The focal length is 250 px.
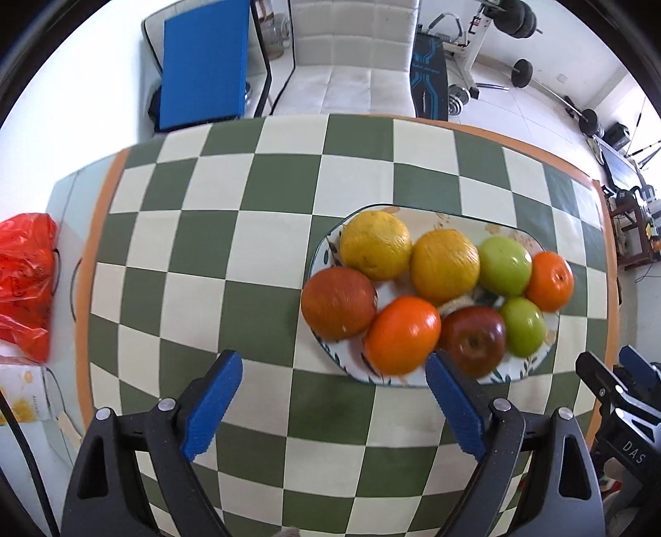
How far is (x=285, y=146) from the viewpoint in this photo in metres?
0.259

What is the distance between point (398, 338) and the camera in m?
0.166

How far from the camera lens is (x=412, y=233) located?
0.224 m

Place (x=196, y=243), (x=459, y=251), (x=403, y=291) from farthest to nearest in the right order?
(x=196, y=243), (x=403, y=291), (x=459, y=251)

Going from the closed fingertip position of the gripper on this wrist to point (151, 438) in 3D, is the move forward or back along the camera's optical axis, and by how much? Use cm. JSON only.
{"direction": "back", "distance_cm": 7.9}

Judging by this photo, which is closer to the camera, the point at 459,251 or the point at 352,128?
the point at 459,251

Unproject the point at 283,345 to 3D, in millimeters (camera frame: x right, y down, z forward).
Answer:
(-46, 60, 229)

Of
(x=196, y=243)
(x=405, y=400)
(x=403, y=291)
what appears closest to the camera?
(x=403, y=291)

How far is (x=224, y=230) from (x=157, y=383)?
195mm

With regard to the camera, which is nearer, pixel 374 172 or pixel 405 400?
pixel 405 400

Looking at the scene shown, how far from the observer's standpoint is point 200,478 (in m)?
0.206

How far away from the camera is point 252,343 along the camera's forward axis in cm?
23.0

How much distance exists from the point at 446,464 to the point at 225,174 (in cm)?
41.4

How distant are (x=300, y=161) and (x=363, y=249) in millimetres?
143

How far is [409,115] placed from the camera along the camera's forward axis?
23.34 inches

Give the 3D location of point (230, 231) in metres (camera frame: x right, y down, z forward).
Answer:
(-0.107, -0.051, 0.246)

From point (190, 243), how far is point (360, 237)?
0.617ft

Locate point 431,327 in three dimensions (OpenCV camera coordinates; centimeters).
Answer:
(7.1, 3.4, 17.0)

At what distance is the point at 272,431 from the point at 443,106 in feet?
4.519

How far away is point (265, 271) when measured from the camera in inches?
9.42

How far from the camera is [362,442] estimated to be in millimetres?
213

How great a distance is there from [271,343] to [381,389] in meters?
0.113

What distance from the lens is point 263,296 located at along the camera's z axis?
0.236 metres

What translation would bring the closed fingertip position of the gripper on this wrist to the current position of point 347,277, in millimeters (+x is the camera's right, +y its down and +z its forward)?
(10, -37, 40)

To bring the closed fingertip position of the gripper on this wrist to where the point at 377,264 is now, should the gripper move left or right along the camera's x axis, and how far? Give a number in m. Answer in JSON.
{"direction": "right", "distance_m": 0.033}

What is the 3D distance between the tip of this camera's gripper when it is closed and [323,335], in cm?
4.7

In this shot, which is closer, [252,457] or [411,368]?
[411,368]
